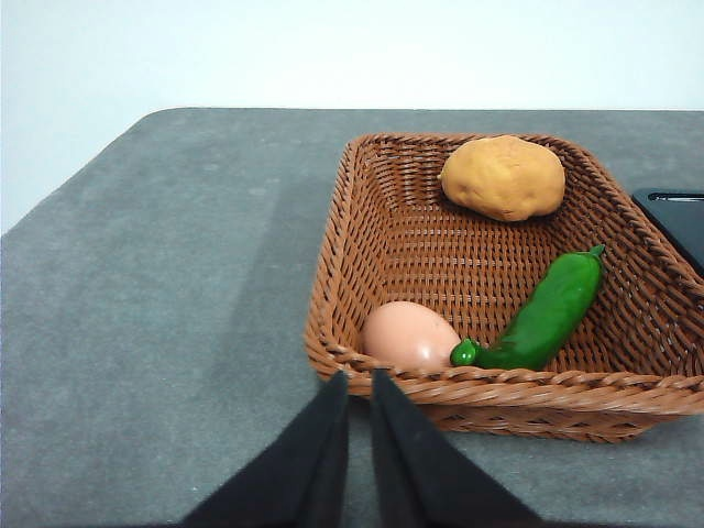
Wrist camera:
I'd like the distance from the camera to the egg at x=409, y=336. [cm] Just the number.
24.3
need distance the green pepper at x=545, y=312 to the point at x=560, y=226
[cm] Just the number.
13.8
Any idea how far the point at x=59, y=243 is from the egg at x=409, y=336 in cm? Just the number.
31.1
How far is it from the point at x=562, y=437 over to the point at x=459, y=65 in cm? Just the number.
55.9
